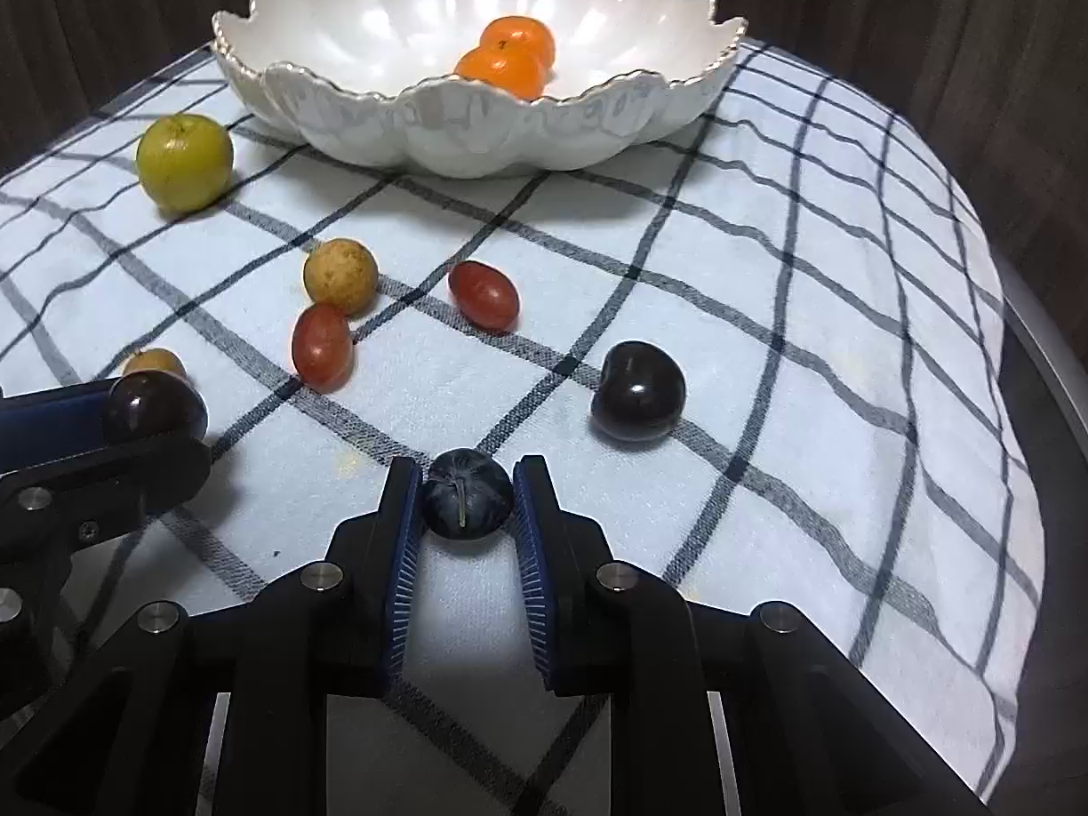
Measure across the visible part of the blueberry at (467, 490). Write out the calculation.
True size ≈ 2.0 cm
Endpoints: (467, 449), (467, 539)
Size in pixels = 539 − 449 = 90 px
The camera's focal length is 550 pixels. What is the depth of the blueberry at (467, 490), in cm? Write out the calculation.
Depth = focal length × true size ÷ size in pixels = 550 × 2.0 ÷ 90 = 12.2 cm
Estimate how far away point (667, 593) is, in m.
0.07
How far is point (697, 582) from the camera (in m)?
0.12
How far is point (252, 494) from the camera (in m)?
0.14
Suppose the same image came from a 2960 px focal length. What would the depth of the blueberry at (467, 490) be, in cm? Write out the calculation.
Depth = focal length × true size ÷ size in pixels = 2960 × 2.0 ÷ 90 = 65.8 cm
